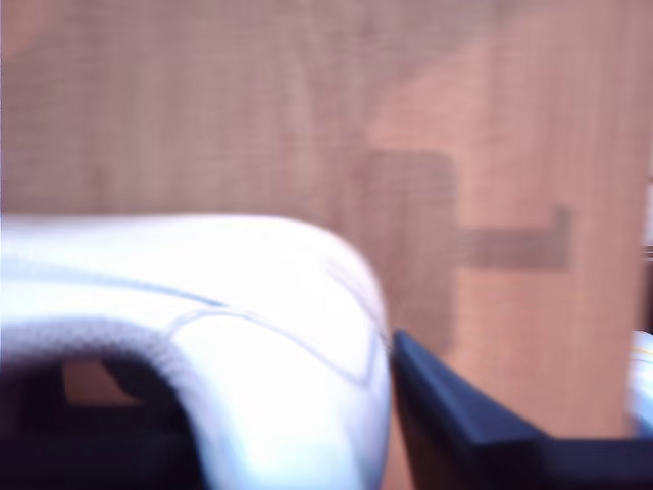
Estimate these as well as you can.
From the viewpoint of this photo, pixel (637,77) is 14.6 cm away.
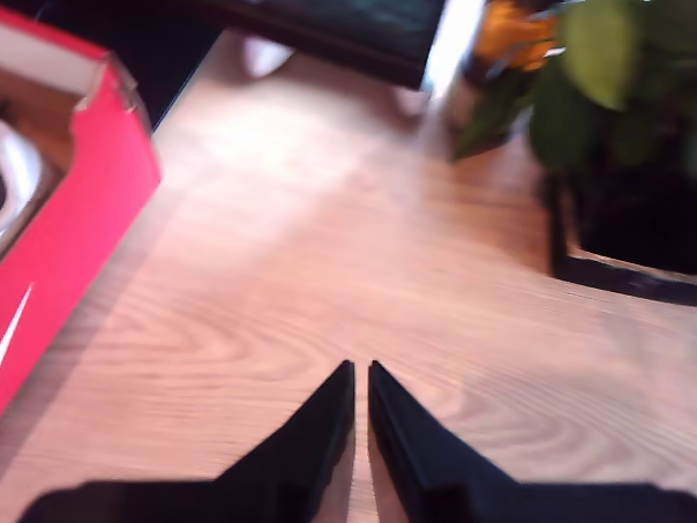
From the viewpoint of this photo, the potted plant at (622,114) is 28.4 cm away.
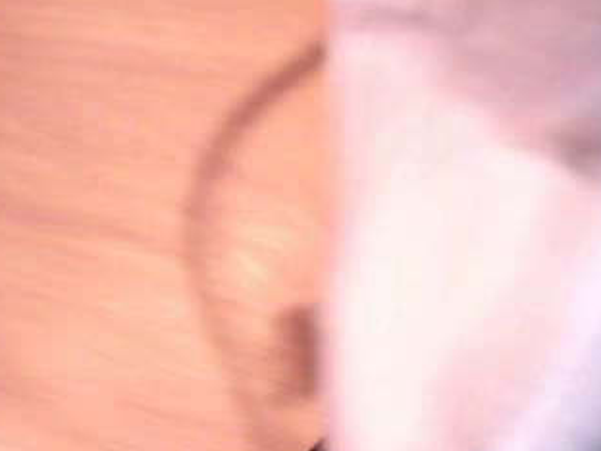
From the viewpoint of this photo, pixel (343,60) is 15.0 cm away.
